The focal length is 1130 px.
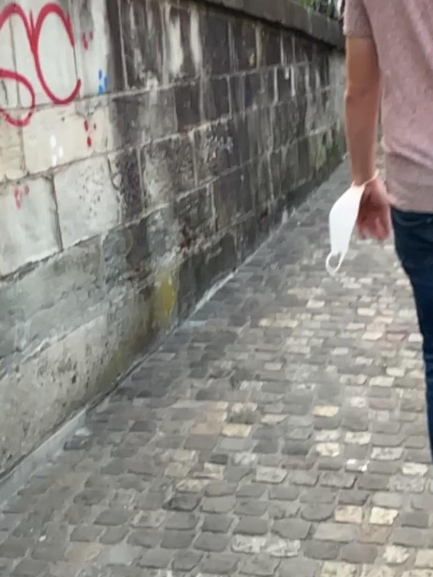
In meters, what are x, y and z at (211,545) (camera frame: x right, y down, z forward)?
(-0.01, 0.68, 3.06)

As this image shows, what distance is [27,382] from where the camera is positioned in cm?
356

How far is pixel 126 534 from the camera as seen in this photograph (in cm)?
315

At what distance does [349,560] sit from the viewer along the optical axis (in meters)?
2.92

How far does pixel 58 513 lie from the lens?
3.30m

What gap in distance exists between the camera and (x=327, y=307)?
195 inches

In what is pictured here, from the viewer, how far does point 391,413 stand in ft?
12.6

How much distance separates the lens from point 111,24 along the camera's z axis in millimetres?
4283

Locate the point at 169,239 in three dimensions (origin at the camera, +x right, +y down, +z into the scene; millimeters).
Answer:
(-201, -211, 4858)

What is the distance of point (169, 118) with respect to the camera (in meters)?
4.87

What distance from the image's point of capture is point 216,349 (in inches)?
179

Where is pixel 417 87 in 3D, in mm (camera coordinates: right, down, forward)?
(444, -447, 2464)
